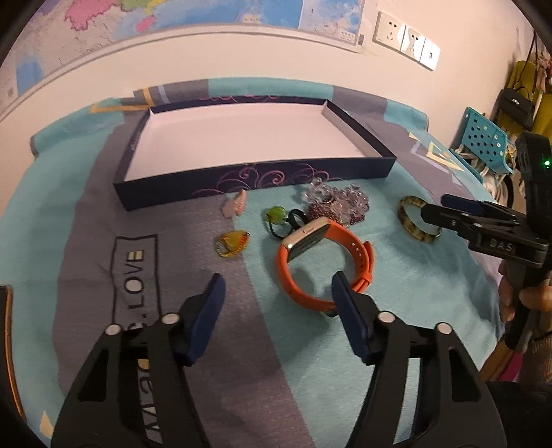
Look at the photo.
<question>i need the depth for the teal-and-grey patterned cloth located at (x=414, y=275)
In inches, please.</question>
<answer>6.0 in.</answer>
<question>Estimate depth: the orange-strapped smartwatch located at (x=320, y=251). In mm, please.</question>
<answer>158 mm.</answer>
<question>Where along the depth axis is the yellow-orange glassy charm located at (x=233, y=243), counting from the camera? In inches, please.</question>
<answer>5.6 in.</answer>
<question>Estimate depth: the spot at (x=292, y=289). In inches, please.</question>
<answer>4.8 in.</answer>
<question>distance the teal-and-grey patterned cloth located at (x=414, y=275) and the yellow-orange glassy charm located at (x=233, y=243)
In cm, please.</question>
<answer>15.2 cm.</answer>
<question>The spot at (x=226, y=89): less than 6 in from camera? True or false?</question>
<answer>False.</answer>
